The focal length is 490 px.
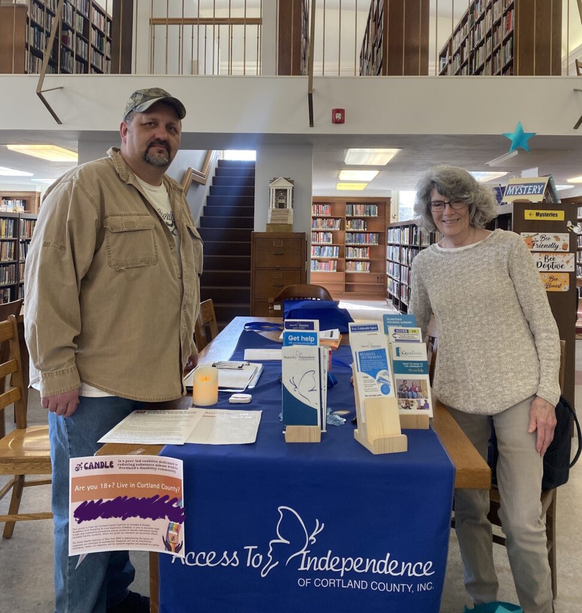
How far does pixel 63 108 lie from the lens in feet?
15.1

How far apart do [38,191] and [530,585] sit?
538 inches

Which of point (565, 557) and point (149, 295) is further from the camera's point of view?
point (565, 557)

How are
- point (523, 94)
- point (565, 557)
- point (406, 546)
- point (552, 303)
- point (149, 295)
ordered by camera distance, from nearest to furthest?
point (406, 546)
point (149, 295)
point (565, 557)
point (552, 303)
point (523, 94)

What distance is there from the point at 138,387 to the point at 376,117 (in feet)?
12.9

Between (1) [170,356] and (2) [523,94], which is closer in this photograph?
(1) [170,356]

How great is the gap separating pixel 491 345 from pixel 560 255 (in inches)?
83.5

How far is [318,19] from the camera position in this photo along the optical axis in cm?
1073

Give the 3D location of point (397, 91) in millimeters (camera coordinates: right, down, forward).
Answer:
(975, -1964, 4469)

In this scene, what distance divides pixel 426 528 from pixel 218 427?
538 mm

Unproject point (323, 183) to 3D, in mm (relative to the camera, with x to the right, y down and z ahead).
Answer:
(584, -2243, 8930)

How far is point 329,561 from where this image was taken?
1088 mm

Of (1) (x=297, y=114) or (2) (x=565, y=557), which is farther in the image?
(1) (x=297, y=114)

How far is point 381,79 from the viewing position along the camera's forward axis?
4.46 metres

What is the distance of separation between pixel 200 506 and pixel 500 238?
1121mm

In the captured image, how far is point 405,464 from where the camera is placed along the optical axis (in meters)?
1.05

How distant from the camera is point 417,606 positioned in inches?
42.4

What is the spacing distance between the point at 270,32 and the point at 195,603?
5224 millimetres

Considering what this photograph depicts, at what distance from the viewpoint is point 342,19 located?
11.7m

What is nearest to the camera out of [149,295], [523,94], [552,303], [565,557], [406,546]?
[406,546]

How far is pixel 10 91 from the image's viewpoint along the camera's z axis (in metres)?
4.63

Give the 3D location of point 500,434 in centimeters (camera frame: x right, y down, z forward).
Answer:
(61, 37, 143)

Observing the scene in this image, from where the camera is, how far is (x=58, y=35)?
6.04m
